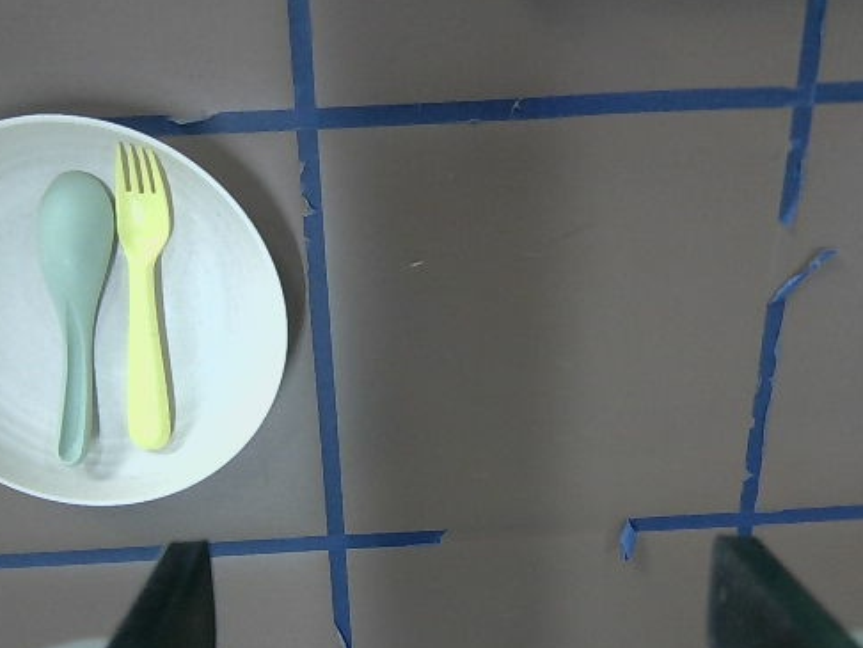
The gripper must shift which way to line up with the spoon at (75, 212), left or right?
left
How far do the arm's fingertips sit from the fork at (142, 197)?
29.0 cm
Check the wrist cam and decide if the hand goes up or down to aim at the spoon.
up
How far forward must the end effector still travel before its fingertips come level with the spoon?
25.3 cm
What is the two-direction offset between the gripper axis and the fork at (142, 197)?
left 13.8 cm, then up 6.3 cm
